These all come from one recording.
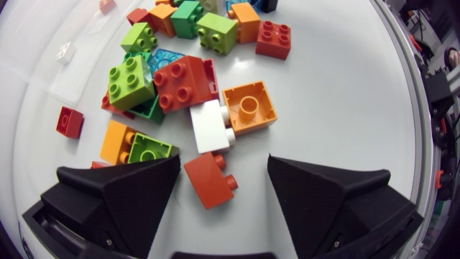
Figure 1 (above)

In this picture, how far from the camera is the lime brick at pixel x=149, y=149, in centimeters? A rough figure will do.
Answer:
11 centimetres
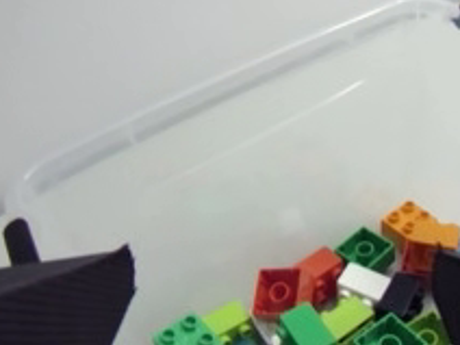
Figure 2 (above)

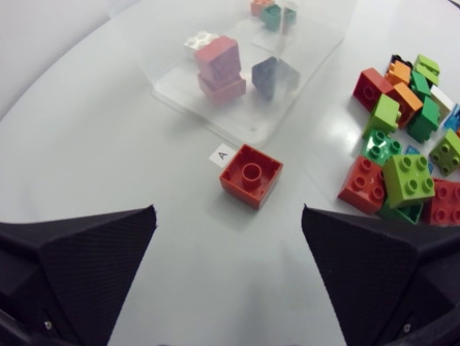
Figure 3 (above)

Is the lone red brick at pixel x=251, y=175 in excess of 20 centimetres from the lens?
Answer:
no
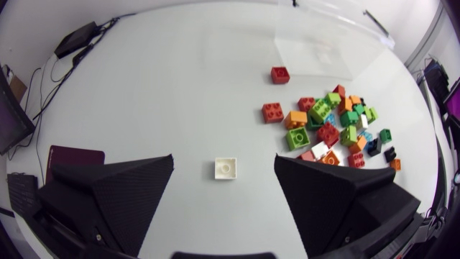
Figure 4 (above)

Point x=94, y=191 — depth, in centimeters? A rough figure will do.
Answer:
4 centimetres
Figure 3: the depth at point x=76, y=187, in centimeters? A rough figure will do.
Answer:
19 centimetres
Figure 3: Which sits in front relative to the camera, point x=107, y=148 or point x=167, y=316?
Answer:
point x=167, y=316
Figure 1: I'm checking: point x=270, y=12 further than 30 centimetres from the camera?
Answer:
no
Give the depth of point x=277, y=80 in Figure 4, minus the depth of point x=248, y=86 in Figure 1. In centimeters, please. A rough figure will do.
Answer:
20 centimetres
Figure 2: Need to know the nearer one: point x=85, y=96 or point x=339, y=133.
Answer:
point x=339, y=133
